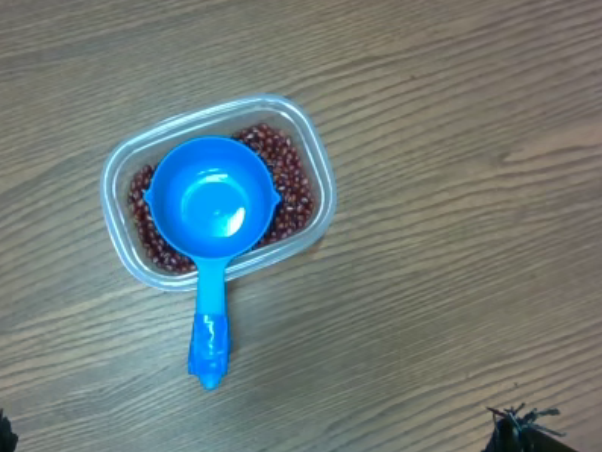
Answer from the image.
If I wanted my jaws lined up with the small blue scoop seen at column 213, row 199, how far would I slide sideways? For the fingers to line up with the small blue scoop seen at column 213, row 199, the hand should shift 3.1 cm to the left.
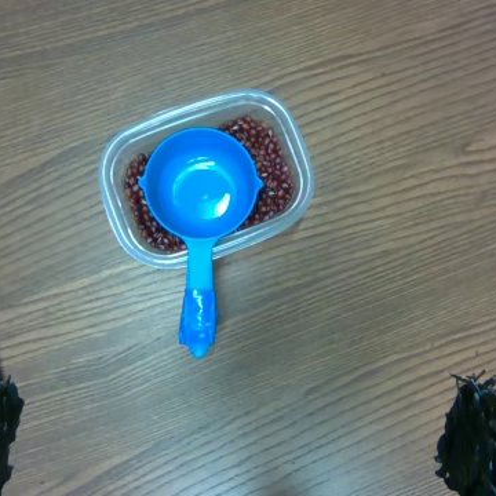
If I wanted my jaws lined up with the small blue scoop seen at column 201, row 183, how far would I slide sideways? For the fingers to line up with the small blue scoop seen at column 201, row 183, the hand should shift 3.1 cm to the left.
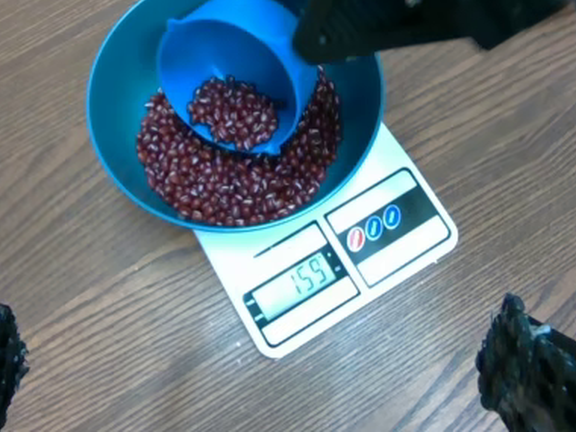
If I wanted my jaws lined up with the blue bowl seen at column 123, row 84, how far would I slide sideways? For the fingers to line up with the blue bowl seen at column 123, row 84, the hand should shift 8.6 cm to the left.
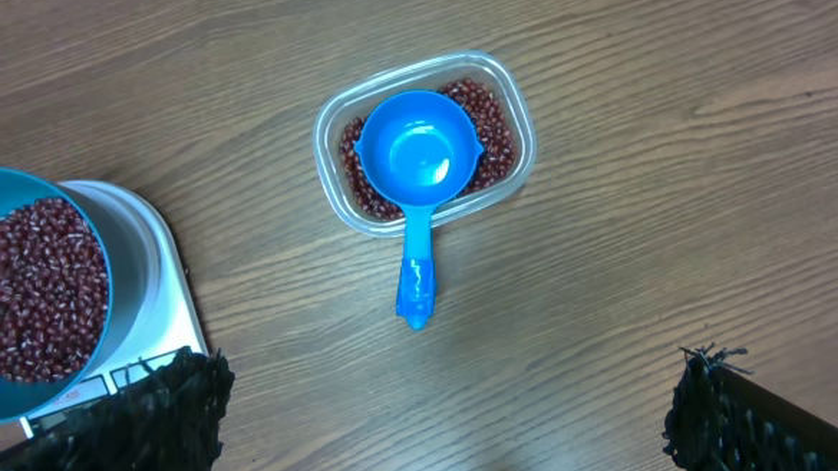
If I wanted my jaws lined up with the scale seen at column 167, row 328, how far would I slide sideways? For the fingers to line up with the scale seen at column 167, row 328, the hand should shift 23.8 cm to the left.
